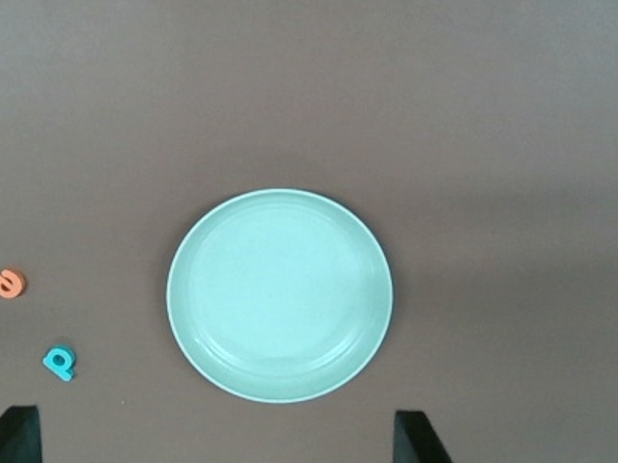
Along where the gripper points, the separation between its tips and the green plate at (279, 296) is 38.0 centimeters.
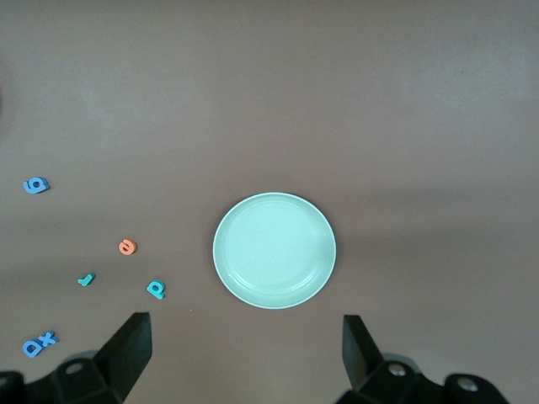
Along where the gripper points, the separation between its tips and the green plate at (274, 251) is 37.9 centimeters.
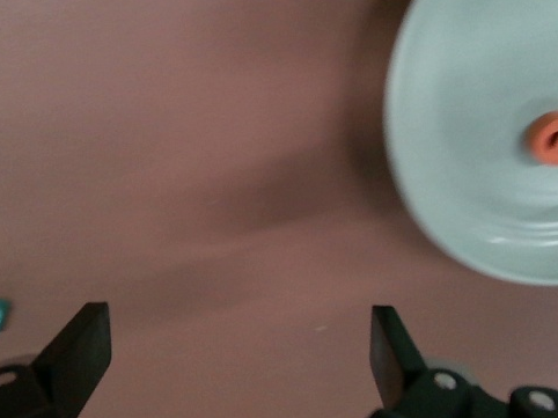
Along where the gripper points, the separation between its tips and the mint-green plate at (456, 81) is 4.6 centimeters.
